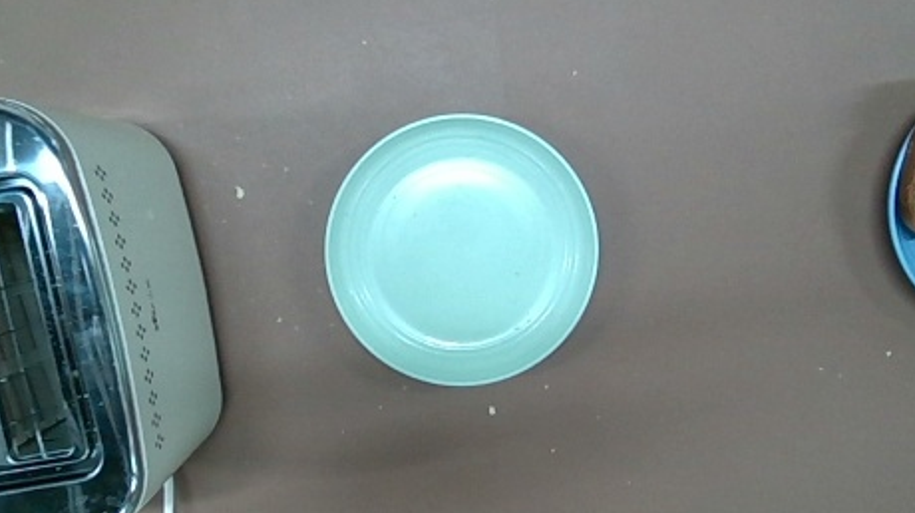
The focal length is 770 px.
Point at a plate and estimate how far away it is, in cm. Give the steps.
Location: (462, 225)
Edges: (366, 154), (557, 345)
Size in pixels = √((557 − 366)² + (345 − 154)²) = 270 px
Physical size ≈ 19.9 cm
Depth = focal length × physical size ÷ size in pixels = 770 × 19.9 ÷ 270 = 56.8 cm
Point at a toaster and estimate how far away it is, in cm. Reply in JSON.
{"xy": [46, 215], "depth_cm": 39.8}
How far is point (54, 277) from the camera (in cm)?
40.3
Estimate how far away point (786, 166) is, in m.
0.580
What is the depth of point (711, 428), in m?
0.606
